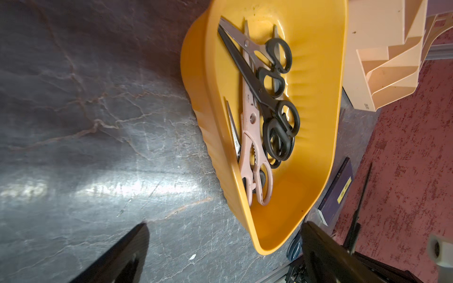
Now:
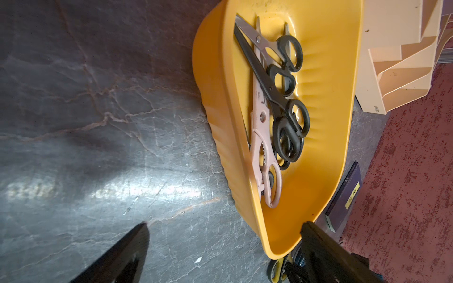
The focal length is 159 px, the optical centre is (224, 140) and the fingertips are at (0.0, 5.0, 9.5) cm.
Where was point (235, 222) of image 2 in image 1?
[228, 220]
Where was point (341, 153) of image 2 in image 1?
[330, 150]
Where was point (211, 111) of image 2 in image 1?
[201, 115]
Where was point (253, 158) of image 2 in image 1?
[243, 158]
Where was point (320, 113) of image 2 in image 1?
[310, 113]
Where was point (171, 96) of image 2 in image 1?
[161, 101]
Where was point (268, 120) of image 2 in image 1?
[258, 121]
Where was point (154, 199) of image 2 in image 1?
[147, 201]
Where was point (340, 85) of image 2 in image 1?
[327, 85]
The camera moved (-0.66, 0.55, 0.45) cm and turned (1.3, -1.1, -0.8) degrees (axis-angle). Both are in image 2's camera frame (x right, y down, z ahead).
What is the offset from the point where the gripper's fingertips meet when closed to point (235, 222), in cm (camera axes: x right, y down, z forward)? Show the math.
Same point in image 1: (228, 220)
Lens distortion: small
With the camera's turn undone = (228, 220) rotated by (-1.3, 1.1, 0.8) degrees = (230, 225)
Shift in x = 230 - 235 = -5 px, too small to triangulate
Depth by eye: about 21.9 cm
Right of the camera: about 1.5 cm
Down from the camera: about 10.7 cm
From the fingertips = (right, down, depth) - fingertips = (1.5, 10.7, 21.9) - (0.0, 5.0, 9.5) = (1.5, 5.7, 12.4) cm
If I closed now, would that point be between the fingertips? no
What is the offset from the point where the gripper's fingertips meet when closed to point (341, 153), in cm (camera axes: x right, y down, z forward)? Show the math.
Same point in image 1: (330, 150)
Lens distortion: small
With the camera's turn undone = (330, 150) rotated by (-1.3, 1.1, 0.8) degrees = (334, 155)
Shift in x = 334 - 341 = -7 px, too small to triangulate
Depth by eye: about 21.2 cm
Right of the camera: about 15.7 cm
Down from the camera: about 1.6 cm
From the fingertips = (right, down, depth) - fingertips = (15.7, 1.6, 21.2) - (0.0, 5.0, 9.5) = (15.7, -3.4, 11.7) cm
If I closed now, would that point be between the fingertips? no
